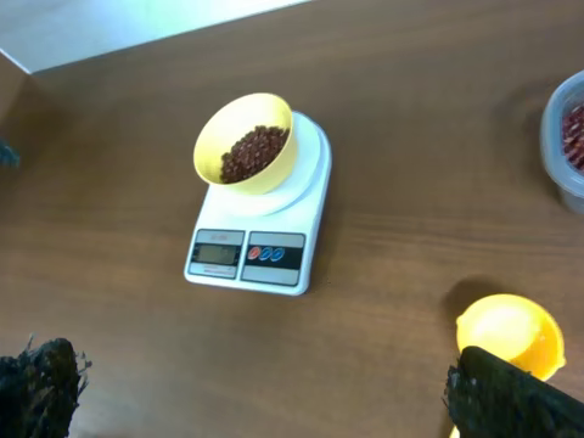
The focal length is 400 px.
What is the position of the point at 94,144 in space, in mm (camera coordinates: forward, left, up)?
(691, 358, 135)

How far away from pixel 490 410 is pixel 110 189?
0.628m

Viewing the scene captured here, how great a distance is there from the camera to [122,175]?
61.6 cm

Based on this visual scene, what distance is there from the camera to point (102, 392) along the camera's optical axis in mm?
441

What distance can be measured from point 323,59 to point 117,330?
0.454 metres

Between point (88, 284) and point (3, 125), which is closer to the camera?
point (88, 284)

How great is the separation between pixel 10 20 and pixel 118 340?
78.3 centimetres

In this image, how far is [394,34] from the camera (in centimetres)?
52.7

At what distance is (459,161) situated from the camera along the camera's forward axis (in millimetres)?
408

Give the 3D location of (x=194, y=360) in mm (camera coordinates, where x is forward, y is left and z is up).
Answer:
(416, 105, -151)

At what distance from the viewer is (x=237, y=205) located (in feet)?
1.457

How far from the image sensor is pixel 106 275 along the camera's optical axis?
52.5 centimetres

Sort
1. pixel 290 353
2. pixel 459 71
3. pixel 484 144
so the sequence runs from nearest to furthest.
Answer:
pixel 290 353, pixel 484 144, pixel 459 71

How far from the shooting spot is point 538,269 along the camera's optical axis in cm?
33.5

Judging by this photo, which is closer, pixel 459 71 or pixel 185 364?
pixel 185 364

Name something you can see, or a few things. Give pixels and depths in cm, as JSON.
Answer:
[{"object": "empty scoop", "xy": [510, 337], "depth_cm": 30.1}]

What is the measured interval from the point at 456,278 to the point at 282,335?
0.559 feet

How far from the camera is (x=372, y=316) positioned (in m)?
0.368
